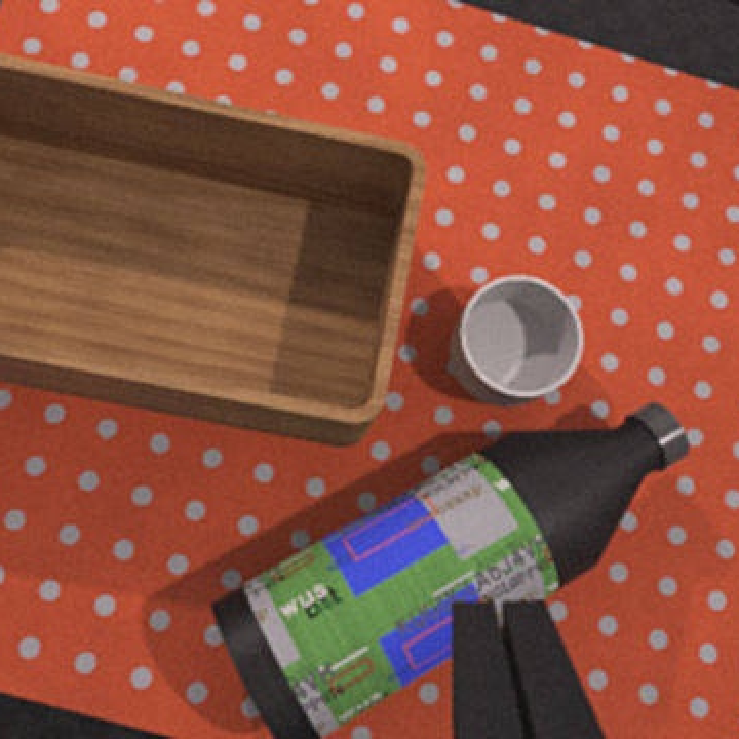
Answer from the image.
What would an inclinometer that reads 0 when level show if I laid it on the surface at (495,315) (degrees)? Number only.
1
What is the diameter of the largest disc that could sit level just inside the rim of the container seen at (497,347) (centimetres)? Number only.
5.4
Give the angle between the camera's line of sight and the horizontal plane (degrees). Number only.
76
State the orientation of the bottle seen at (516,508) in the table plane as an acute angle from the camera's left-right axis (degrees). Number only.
29
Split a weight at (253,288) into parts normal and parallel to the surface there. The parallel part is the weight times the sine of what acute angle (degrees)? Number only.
0
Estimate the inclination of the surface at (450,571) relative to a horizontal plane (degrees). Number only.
2
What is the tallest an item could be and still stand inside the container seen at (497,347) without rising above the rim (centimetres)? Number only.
3.0
